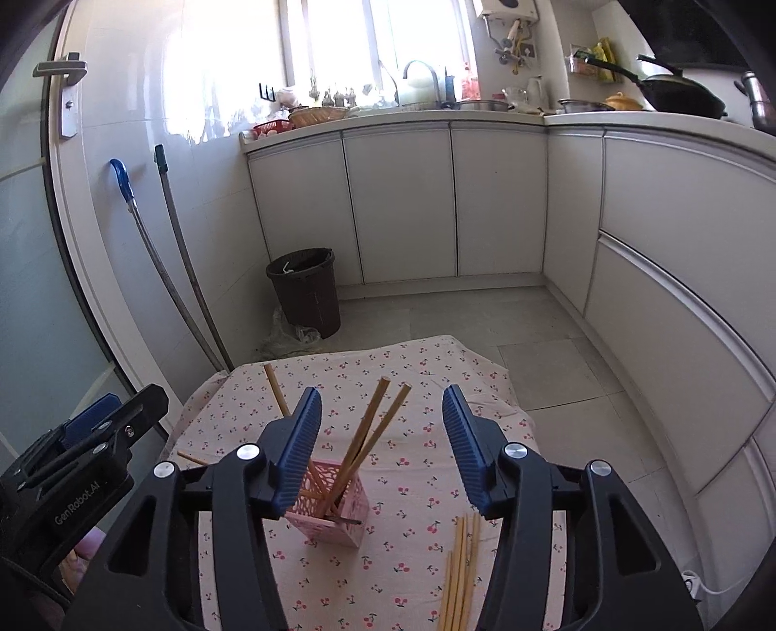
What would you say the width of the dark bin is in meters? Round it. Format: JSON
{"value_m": 0.21}
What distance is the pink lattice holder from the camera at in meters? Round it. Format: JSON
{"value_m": 0.27}
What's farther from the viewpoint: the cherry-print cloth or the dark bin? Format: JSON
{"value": "dark bin"}
